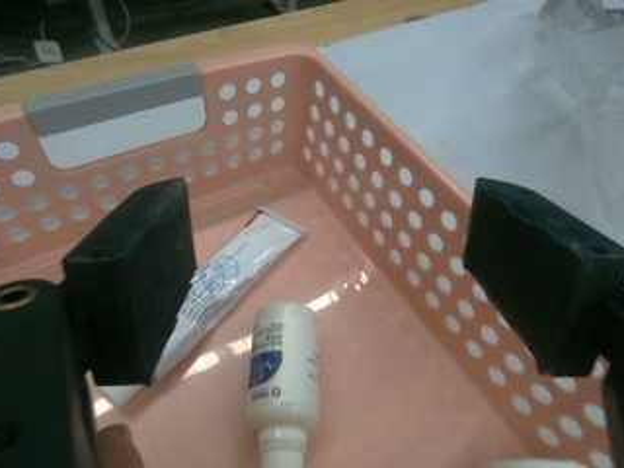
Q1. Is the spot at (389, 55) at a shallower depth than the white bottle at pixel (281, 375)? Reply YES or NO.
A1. NO

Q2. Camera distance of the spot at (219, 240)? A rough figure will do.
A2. 0.25 m

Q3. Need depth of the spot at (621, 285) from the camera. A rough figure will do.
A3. 0.07 m

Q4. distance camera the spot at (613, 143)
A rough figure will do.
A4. 0.34 m

